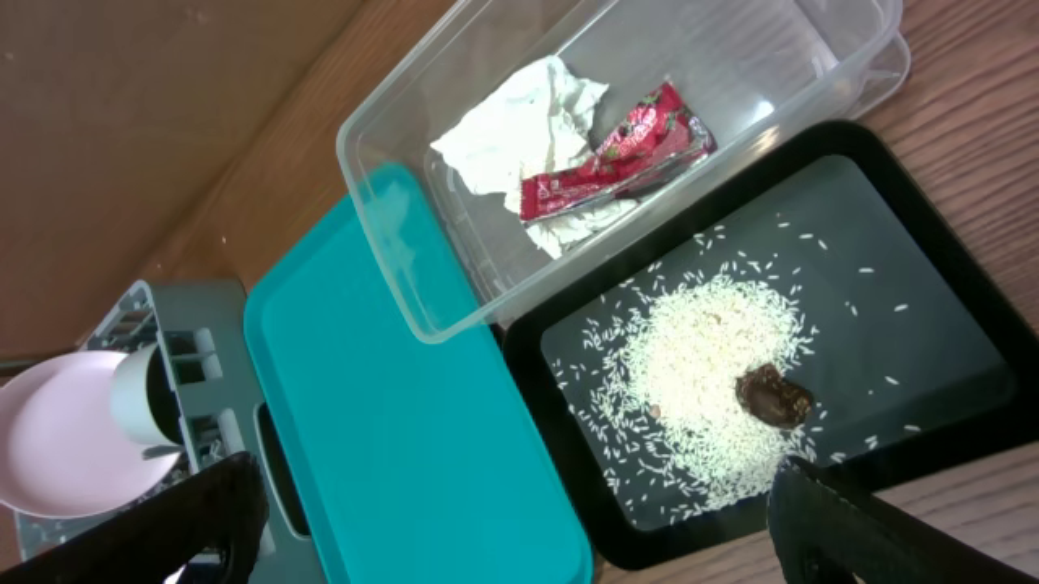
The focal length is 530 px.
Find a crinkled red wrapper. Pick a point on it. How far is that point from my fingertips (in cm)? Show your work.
Where the fingertips would meet: at (513, 483), depth ≈ 9.5 cm
Crinkled red wrapper: at (661, 135), depth ≈ 35.1 cm
Forward = object depth - fingertip depth = 35.1 - 9.5 = 25.6 cm
Right of the fingertips ≈ 9.8 cm
Down from the fingertips ≈ -13.8 cm
Total distance = sqrt(forward^2 + right^2 + down^2) = sqrt(25.6^2 + 9.8^2 + (-13.8)^2) = 30.7 cm
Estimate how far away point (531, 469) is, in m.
0.42
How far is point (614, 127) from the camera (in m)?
0.38
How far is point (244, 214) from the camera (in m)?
0.63
